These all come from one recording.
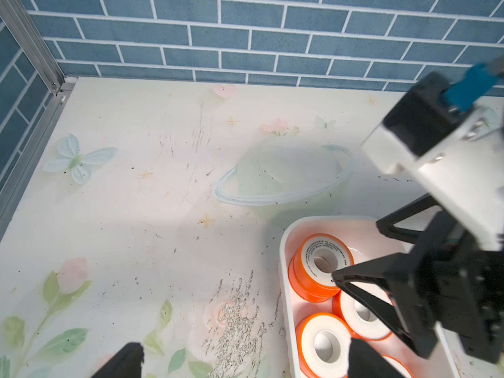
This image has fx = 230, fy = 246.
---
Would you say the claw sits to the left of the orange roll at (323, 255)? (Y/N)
Y

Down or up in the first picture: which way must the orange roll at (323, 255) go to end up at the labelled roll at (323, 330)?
down

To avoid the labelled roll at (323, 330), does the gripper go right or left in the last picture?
left

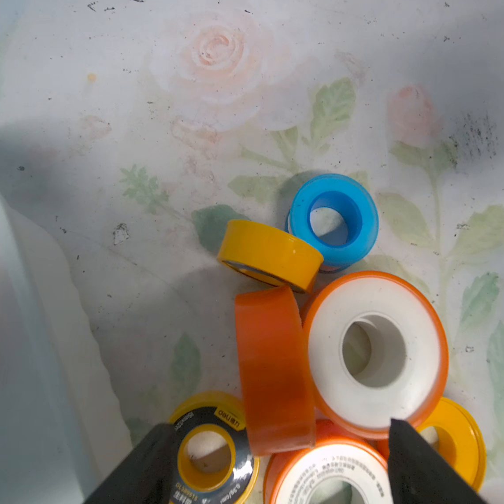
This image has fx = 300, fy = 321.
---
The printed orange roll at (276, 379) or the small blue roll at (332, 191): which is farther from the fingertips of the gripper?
the small blue roll

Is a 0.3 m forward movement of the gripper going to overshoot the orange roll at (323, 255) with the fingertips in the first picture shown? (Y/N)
Y

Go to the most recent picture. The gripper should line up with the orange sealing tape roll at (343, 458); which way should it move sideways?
right

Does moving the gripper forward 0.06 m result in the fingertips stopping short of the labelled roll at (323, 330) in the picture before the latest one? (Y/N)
Y

